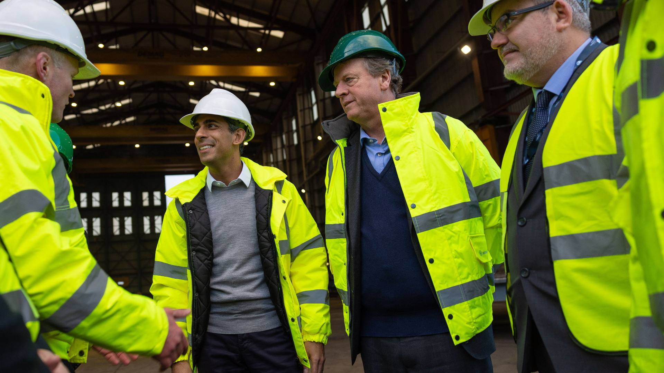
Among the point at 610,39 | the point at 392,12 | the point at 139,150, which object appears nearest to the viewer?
the point at 610,39

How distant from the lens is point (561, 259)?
4.62ft

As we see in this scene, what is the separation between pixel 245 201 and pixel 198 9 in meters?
15.9

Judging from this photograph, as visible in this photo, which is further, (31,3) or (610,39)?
(610,39)

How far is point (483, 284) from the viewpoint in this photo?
2.04m

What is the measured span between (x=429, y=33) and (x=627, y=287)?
33.7 feet

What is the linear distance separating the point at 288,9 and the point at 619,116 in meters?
15.6

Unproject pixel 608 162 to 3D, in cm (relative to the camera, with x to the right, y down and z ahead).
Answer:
(81, -7, 134)

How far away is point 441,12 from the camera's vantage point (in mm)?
10062

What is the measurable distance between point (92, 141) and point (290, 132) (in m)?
9.04

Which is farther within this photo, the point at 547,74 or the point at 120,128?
the point at 120,128

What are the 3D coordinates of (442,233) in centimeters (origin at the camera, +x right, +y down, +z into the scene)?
(48, 21, 200)

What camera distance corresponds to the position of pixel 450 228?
2012 mm

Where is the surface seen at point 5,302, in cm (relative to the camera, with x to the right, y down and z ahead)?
(-63, 22, 88)

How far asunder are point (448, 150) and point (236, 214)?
1.27 meters

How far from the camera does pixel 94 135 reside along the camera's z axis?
20.4 metres

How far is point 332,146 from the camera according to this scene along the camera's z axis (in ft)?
46.6

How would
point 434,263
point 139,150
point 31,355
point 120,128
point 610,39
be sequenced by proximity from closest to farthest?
point 31,355 < point 434,263 < point 610,39 < point 120,128 < point 139,150

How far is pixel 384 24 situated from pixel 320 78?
946 cm

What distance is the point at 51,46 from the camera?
1692 millimetres

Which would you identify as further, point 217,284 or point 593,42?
point 217,284

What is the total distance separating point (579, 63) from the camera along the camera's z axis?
1.57m

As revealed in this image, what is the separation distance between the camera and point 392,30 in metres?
10.9
